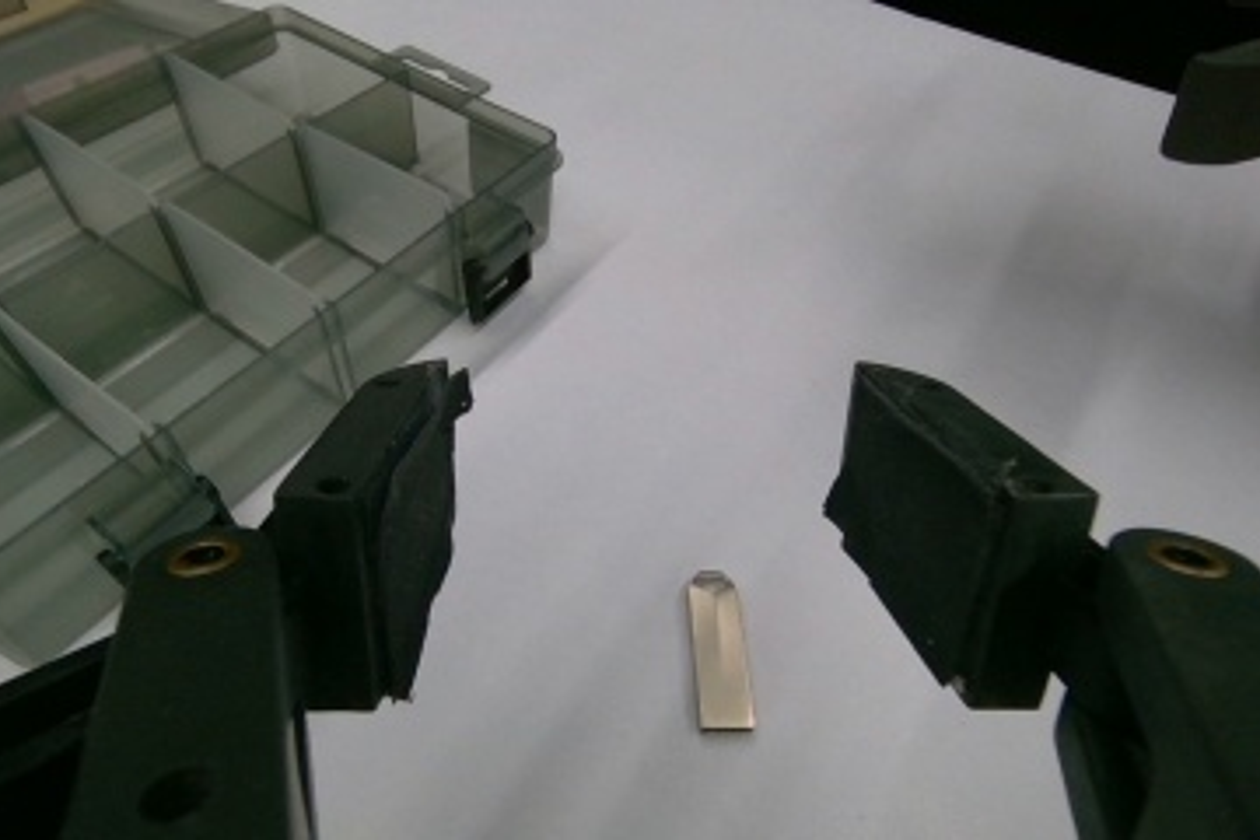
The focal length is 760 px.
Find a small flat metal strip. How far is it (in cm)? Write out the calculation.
Pixel: (719, 649)
Endpoints: (712, 570), (728, 731)
Apparent size = √((728 − 712)² + (731 − 570)²) = 162 px
Real size ≈ 3.7 cm
Distance from the camera = focal length × real size ÷ apparent size = 760 × 3.7 ÷ 162 = 17.4 cm
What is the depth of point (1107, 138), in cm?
34.5
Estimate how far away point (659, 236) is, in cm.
27.7
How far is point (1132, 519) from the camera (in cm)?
21.8
